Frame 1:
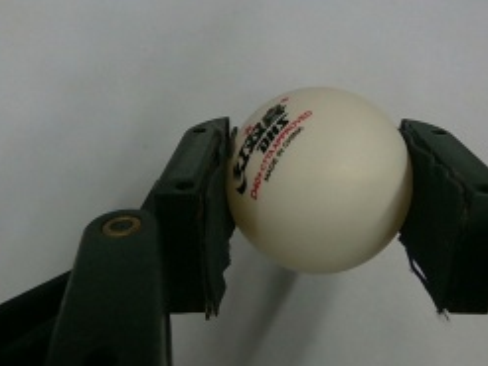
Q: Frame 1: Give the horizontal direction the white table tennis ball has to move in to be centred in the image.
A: left
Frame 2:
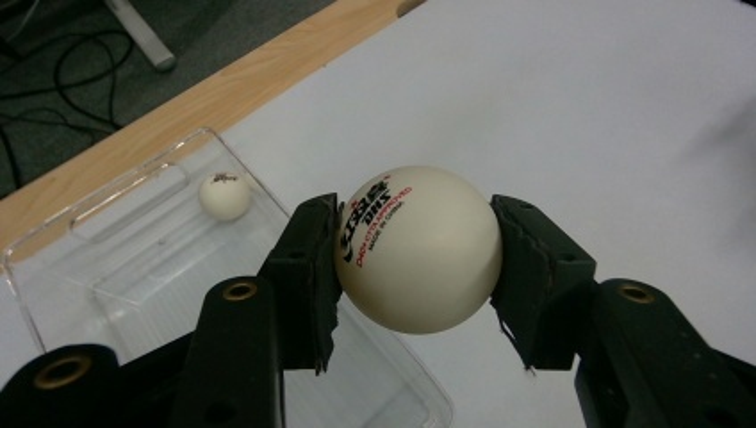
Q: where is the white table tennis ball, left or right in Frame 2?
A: left
